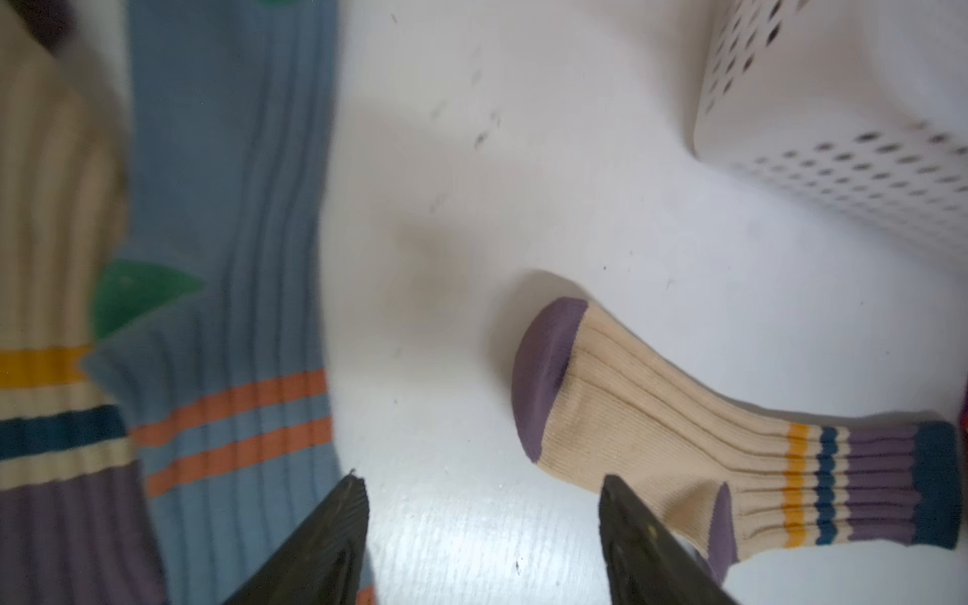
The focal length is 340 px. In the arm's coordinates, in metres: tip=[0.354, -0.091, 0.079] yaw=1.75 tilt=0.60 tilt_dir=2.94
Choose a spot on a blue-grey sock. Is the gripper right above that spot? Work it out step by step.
Blue-grey sock: pixel (230, 210)
Going straight down, the gripper lands at: (448, 427)
Gap right in the picture ≈ -0.092 m
Gap up in the picture ≈ 0.089 m
Picture right, in the arm's axes = (cos(yaw), sin(yaw)) = (cos(1.75), sin(1.75)) = (-0.178, 0.984)
Picture up, in the arm's axes = (-sin(yaw), cos(yaw)) = (-0.984, -0.178)
Move = gap right × picture right + gap up × picture up = -0.092 × (-0.178, 0.984) + 0.089 × (-0.984, -0.178) = (-0.071, -0.106) m
Target = tip + move = (0.354, -0.091) + (-0.071, -0.106) = (0.283, -0.197) m
Length of the move = √((-0.071)² + (-0.106)²) = 0.128 m
Lined up (within 0.02 m)? 0.128 ≥ 0.02, so no
